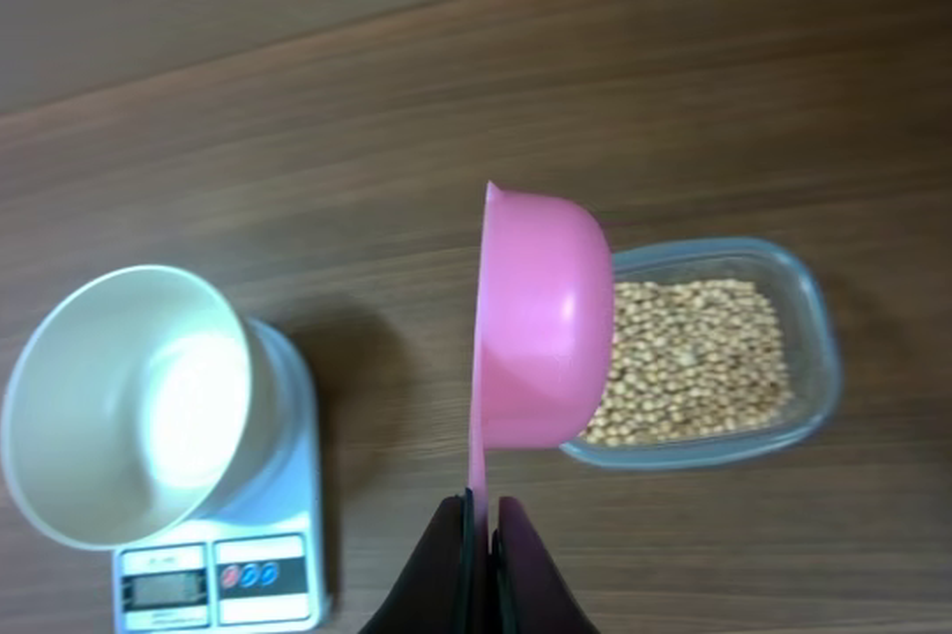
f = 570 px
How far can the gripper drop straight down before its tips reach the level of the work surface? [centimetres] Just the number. 29.3
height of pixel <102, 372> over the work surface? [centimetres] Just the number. 6.2
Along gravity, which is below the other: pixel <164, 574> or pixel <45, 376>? pixel <164, 574>
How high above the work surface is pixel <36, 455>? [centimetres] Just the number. 8.9
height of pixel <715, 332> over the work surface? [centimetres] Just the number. 3.6
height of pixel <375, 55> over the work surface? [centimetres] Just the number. 0.0
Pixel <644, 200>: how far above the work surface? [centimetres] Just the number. 0.0
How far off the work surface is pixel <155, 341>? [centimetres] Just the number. 5.2
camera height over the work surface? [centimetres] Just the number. 39.1
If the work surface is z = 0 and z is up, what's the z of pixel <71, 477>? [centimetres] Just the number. 7.3
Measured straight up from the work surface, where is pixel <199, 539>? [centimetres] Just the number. 2.2
